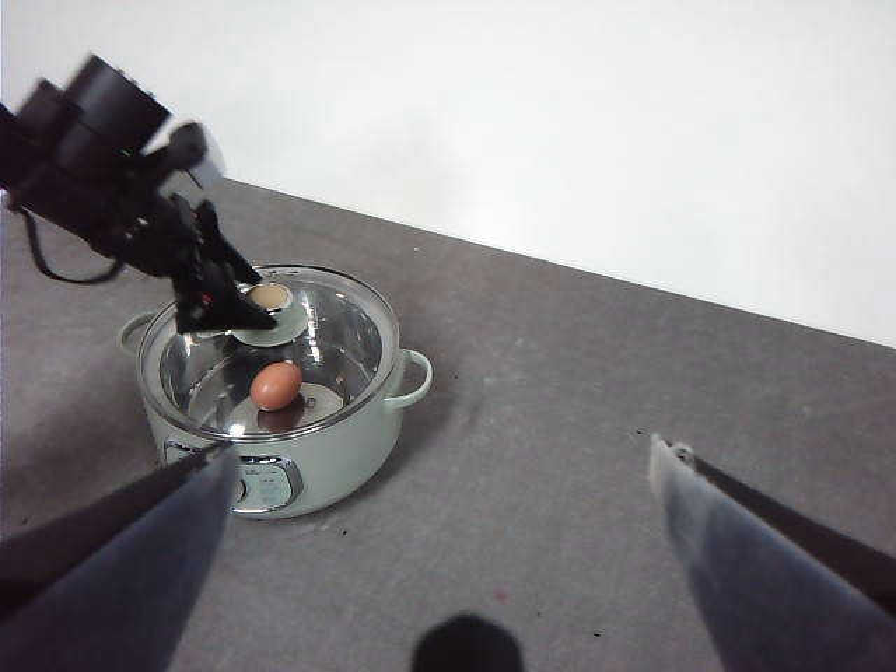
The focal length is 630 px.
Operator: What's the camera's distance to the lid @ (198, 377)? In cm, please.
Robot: About 64.4 centimetres.
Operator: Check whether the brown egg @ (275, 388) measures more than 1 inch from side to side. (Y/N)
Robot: Y.
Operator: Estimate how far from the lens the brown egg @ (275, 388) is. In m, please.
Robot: About 0.622 metres.
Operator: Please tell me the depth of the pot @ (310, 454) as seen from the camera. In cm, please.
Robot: About 53.9 centimetres.
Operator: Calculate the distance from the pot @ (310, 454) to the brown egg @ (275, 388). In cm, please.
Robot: About 11.1 centimetres.
